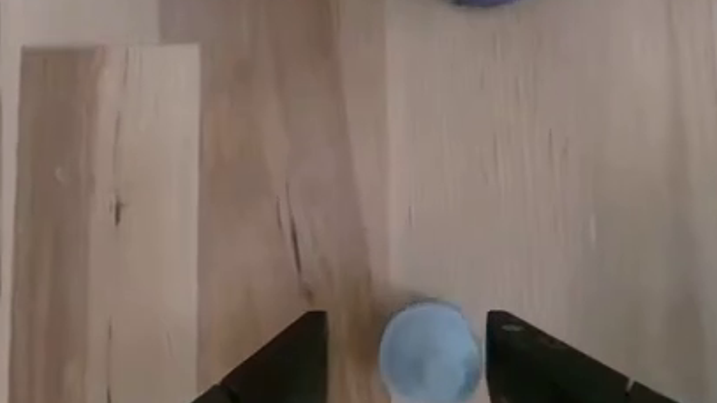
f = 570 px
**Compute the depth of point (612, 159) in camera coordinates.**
Maybe 13.6cm.

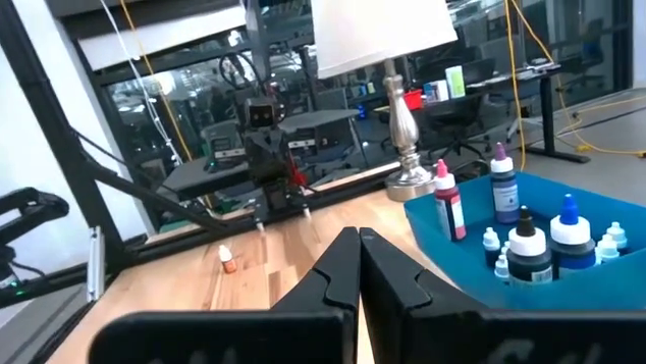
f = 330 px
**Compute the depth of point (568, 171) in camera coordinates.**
Maybe 255.4cm.

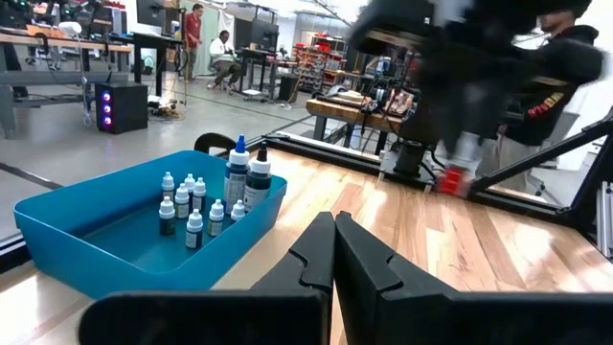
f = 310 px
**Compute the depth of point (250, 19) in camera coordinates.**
Maybe 436.3cm.

